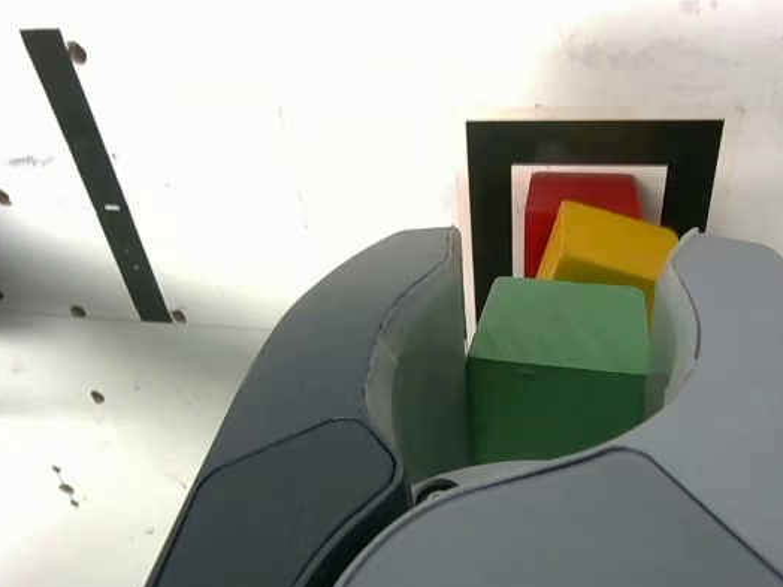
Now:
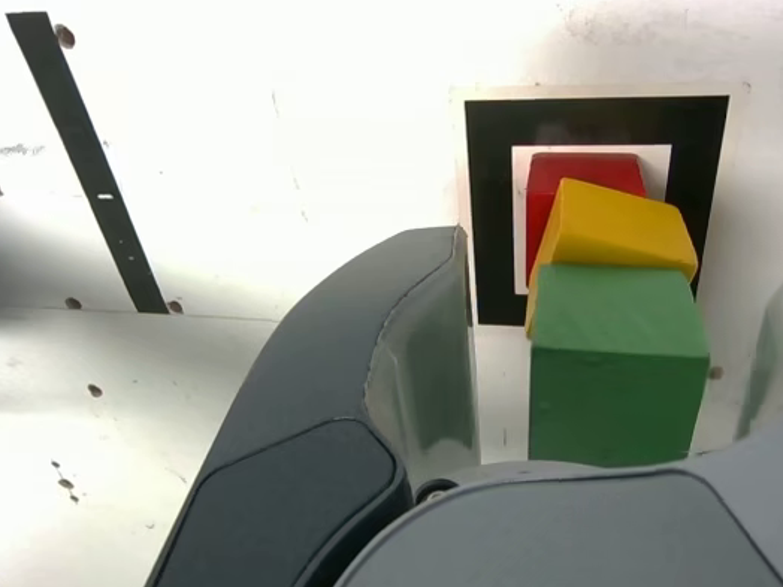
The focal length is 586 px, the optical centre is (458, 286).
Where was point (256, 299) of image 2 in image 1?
[257, 308]
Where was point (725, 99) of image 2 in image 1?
[720, 123]
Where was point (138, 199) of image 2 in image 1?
[145, 210]
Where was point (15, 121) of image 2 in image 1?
[24, 134]
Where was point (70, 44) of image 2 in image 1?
[82, 60]
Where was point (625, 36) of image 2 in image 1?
[623, 61]
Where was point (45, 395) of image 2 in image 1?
[48, 400]
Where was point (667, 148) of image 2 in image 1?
[663, 169]
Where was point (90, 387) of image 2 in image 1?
[93, 393]
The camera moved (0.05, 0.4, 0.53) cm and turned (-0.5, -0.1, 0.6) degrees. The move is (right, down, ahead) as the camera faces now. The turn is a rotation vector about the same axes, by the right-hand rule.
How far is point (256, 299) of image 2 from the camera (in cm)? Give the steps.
Same point in image 1: (257, 308)
Lens distortion: small
With the camera's turn undone = (257, 308) rotated by (0.5, 0.1, -0.6) degrees = (258, 305)
Disparity in y = 305 - 299 = 6 px, too small to triangulate
Depth by eye ~ 29.7 cm
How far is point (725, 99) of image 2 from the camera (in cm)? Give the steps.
Same point in image 1: (720, 123)
Lens distortion: small
With the camera's turn undone = (720, 123) rotated by (0.5, 0.1, -0.6) degrees = (720, 115)
Disparity in y = 115 - 99 = 16 px
Pixels from centre = 115 - 286 = -171 px
Depth = (focal length * move down - pixels from centre * move ahead) / disparity = (586 * 0.4 - (-171) * 0.53) / 16 = (234.4 - (-90.63)) / 16 = 325.03 / 16 = 20.3 cm
